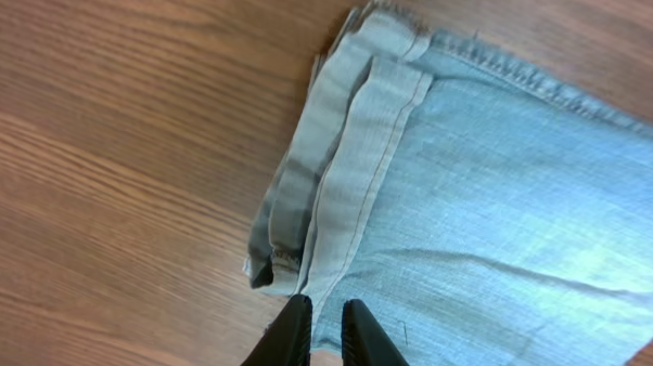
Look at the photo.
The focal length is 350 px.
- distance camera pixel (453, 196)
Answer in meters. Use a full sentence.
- Pixel (453, 196) lies at roughly 0.234 meters from the camera.
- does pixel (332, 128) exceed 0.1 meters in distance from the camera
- yes
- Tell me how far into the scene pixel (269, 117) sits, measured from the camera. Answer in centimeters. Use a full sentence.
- Looking through the camera, pixel (269, 117) is about 24.7 centimeters away.
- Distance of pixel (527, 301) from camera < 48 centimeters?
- yes
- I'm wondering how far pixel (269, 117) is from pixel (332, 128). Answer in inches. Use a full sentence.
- Pixel (332, 128) and pixel (269, 117) sit about 1.9 inches from each other.
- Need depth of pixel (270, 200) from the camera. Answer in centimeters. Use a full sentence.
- In camera coordinates, pixel (270, 200) has a depth of 25.4 centimeters.
